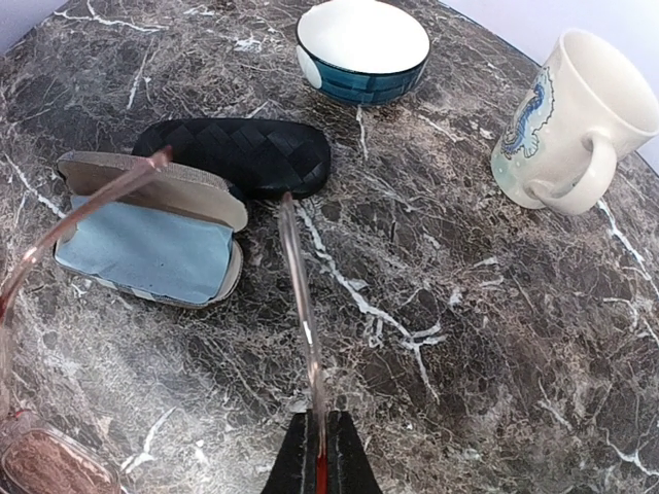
the surface at (274,224) distance from lens = 26 centimetres
the surface at (132,443) depth value = 21 centimetres
the surface at (143,71)/the surface at (548,455) closer to camera = the surface at (548,455)
the surface at (221,374) depth estimate = 23 centimetres
